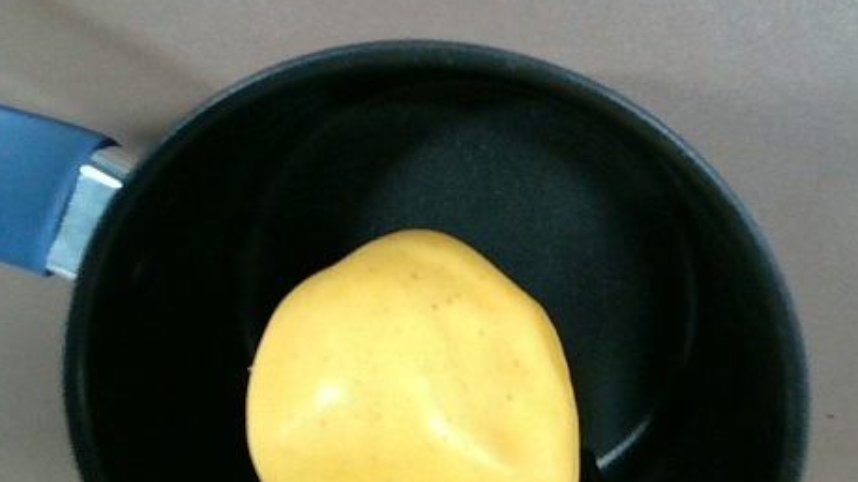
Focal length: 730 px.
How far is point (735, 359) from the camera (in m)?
0.21
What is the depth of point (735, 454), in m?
0.20
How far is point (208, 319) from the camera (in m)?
0.22
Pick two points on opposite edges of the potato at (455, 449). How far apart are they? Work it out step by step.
Actual span ≈ 5.0 cm
Edge pixels: (250, 449), (579, 449)
Span in pixels = 579 − 250 = 329 px
